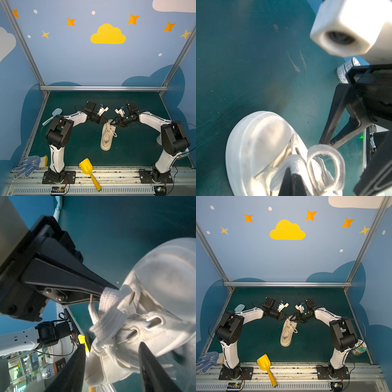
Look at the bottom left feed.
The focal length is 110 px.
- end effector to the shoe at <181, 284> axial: 0.016 metres.
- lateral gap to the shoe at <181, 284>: Right by 0.058 metres.
